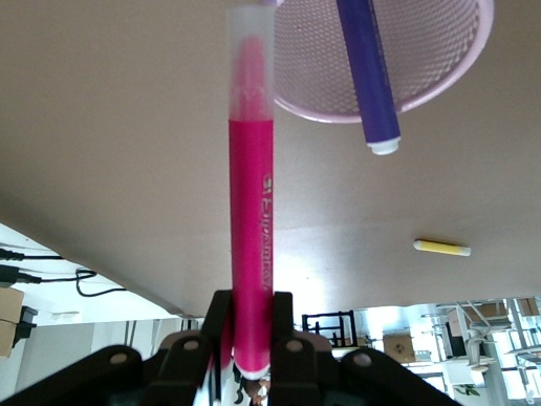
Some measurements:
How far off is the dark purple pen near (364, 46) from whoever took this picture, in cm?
around 16.0 cm
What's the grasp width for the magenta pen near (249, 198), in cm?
around 1.4 cm
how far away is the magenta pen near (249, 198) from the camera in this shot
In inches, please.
around 5.2 in
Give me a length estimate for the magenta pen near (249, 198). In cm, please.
around 12.8 cm
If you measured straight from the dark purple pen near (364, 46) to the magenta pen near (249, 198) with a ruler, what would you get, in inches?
around 3.0 in
